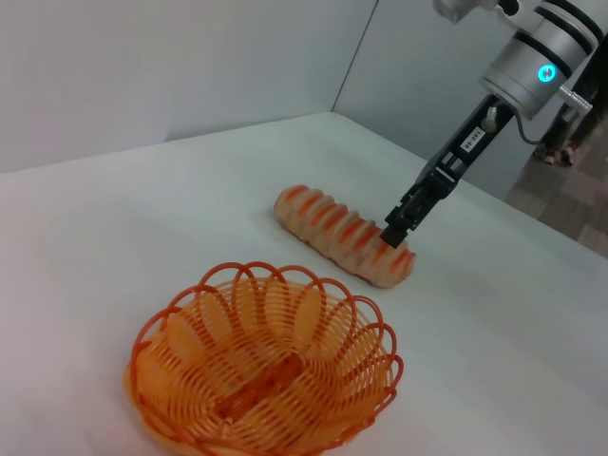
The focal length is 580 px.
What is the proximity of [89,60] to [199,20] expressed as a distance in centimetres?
12.4

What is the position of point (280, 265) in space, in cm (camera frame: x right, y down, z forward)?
(-1.4, 3.0, 49.2)

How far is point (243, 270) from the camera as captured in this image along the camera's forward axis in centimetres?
38.1

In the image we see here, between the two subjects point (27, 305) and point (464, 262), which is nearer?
point (27, 305)

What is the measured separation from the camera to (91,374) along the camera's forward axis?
32.9 cm

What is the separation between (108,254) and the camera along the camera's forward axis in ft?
1.39

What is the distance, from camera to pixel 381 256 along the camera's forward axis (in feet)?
1.65

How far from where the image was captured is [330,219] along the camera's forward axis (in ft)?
1.71

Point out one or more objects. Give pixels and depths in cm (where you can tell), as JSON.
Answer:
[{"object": "bread", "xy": [328, 223], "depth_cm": 51.9}, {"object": "basket", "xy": [377, 334]}]

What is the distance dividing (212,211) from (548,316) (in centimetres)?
34.8

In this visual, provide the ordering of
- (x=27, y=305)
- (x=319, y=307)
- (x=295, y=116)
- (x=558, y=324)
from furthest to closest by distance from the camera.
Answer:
1. (x=295, y=116)
2. (x=558, y=324)
3. (x=319, y=307)
4. (x=27, y=305)

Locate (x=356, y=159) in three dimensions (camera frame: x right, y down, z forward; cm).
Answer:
(8.0, -9.7, 77.9)

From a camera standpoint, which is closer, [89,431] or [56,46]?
[89,431]

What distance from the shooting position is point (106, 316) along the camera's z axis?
1.216 ft

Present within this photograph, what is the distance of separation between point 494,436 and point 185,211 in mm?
303

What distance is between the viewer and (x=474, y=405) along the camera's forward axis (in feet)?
1.39

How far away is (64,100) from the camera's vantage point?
0.47 meters

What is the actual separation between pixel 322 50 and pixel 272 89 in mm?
104
